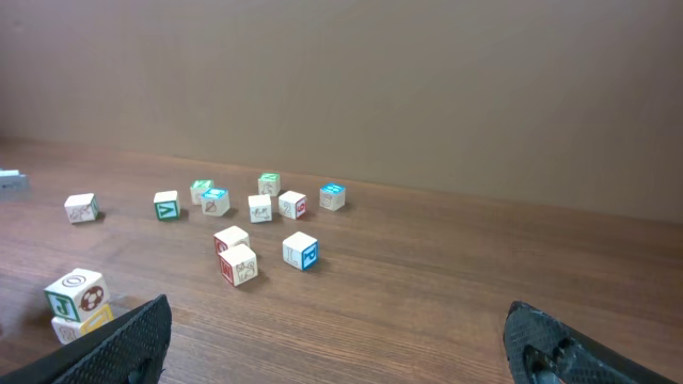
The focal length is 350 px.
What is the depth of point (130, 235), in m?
0.46
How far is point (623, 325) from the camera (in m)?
0.34
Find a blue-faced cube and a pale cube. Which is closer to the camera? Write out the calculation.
Blue-faced cube: pixel (300, 244), depth ≈ 39.9 cm
Pale cube: pixel (77, 293), depth ≈ 27.8 cm
Depths: 27.8 < 39.9
Closer: pale cube
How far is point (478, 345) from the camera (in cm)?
31.4
